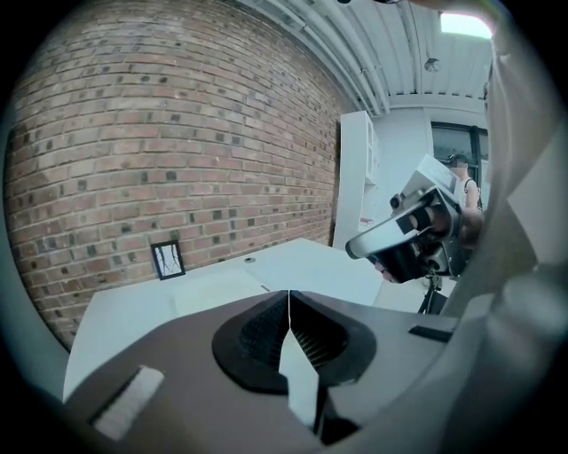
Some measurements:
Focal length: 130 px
Using depth, how far is the spot at (217, 209) from the folder at (216, 288)? Give it in centimeters.
Answer:
36.0cm
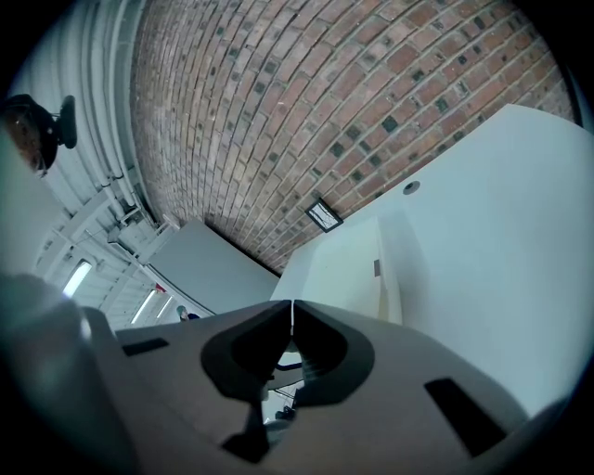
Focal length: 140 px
Using depth, how far is the grey panel at (209, 264) from the pale folder at (339, 264)? Give it in centimeters.
Answer:
94.3cm
